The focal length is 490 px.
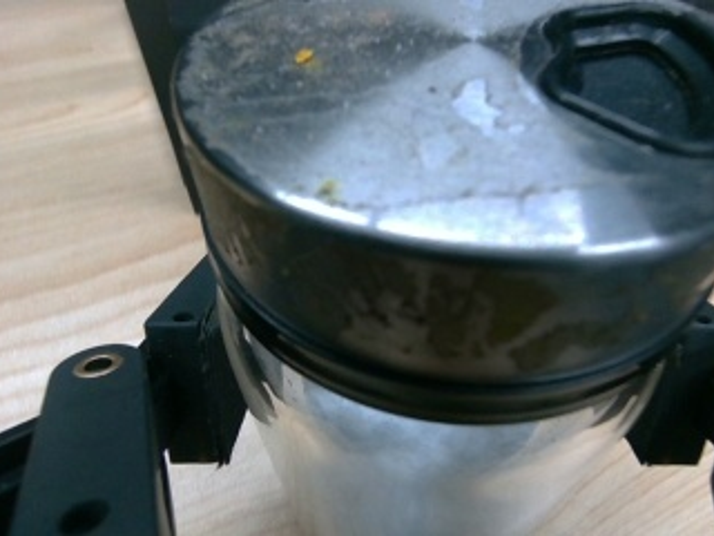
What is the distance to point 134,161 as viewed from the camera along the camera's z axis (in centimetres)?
19.5

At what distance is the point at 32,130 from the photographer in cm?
20.8

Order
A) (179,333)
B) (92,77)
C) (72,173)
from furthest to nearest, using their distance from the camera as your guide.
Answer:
1. (92,77)
2. (72,173)
3. (179,333)

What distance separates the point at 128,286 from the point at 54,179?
0.217ft

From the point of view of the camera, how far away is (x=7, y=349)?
0.468 ft

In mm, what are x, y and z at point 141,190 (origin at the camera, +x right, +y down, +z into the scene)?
(-80, -29, 183)

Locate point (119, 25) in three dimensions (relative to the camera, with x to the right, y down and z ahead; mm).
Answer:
(-130, -133, 269)

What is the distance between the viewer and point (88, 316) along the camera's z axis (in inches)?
5.89

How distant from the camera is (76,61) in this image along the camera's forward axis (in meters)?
0.24

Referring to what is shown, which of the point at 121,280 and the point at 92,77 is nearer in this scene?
the point at 121,280

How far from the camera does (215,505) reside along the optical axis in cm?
11.9

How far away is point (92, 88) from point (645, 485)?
261mm

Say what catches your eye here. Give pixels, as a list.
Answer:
- clear jar (429, 445)

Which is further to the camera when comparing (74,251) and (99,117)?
(99,117)

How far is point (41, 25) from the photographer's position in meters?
0.27

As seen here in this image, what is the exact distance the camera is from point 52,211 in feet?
0.58

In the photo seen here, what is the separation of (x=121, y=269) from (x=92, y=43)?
161 mm
